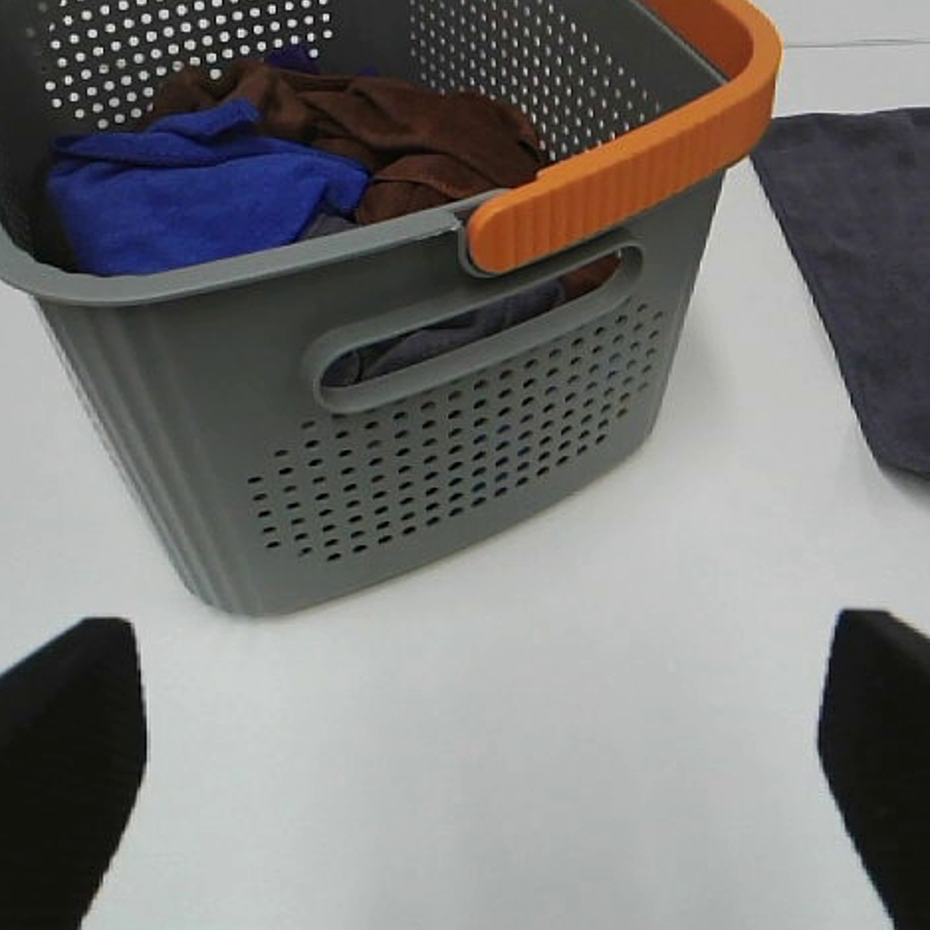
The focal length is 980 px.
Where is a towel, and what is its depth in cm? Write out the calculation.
Pixel: (193, 191)
Endpoints: (61, 216), (334, 155)
Size in pixels = sqrt((334 - 61)^2 + (216 - 155)^2) = 280 px
True size: about 12.9 cm
Distance from the camera = focal length * true size / size in pixels = 980 * 12.9 / 280 = 45.1 cm
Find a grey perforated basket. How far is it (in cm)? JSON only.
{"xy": [290, 490], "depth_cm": 33.4}
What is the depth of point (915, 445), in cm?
45.9
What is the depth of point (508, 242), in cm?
27.8
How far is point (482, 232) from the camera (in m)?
0.270
